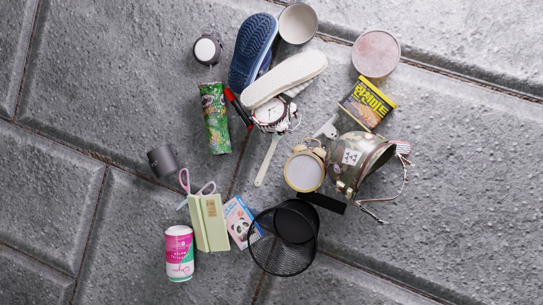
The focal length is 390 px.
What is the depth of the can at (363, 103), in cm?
108.3
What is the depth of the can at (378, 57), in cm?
107.7
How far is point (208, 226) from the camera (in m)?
1.206
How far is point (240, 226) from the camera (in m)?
1.214
